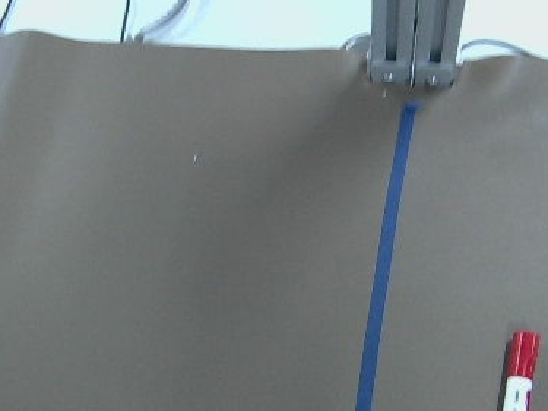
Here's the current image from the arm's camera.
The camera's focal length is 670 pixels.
Give me the depth of the spot at <167, 367>. (in inches)
19.5 inches.

Give me the depth of the spot at <374, 63>. (in inches)
23.0 inches.

Give me the depth of the spot at <266, 310>. (in inches)
20.2 inches.

